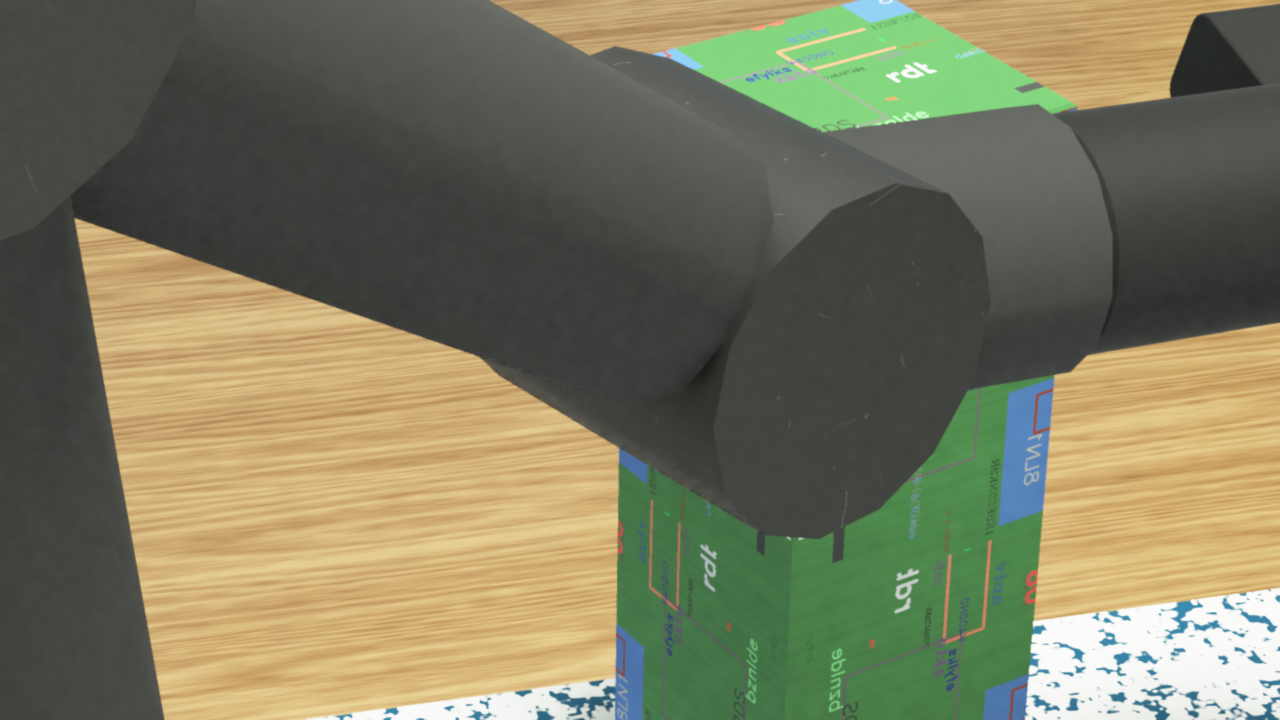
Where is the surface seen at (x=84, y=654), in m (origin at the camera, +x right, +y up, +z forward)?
(-0.071, -0.037, 0.449)

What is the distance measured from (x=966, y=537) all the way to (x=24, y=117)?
1.381 ft

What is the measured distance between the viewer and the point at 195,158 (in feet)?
1.494

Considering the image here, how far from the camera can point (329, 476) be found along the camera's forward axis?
2.677m

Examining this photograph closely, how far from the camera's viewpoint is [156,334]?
2863 mm

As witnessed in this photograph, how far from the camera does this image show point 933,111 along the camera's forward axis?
0.741 metres

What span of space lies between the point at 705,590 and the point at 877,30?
13.1 cm

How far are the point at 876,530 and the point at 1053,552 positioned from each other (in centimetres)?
185.2

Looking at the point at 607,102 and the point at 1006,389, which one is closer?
the point at 607,102

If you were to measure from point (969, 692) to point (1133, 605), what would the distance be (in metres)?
1.756

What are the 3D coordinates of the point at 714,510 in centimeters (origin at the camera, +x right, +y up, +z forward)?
(1.6, -3.3, 78.0)

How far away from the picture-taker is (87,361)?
0.440m

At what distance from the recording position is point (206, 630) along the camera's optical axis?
2493mm

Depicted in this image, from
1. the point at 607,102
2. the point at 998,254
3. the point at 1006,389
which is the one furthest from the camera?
the point at 1006,389

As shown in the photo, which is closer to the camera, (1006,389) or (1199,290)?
(1199,290)

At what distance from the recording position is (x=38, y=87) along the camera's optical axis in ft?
1.295

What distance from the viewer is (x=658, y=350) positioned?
23.26 inches

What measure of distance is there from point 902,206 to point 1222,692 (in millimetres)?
331

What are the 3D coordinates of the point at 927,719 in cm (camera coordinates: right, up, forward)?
(6.6, -8.2, 80.5)

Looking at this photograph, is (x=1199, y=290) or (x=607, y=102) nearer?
(x=607, y=102)

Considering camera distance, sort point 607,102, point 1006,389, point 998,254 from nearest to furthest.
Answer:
point 607,102 < point 998,254 < point 1006,389

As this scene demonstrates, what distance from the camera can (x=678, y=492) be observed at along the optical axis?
31.17 inches

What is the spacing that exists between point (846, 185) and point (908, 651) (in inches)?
7.97
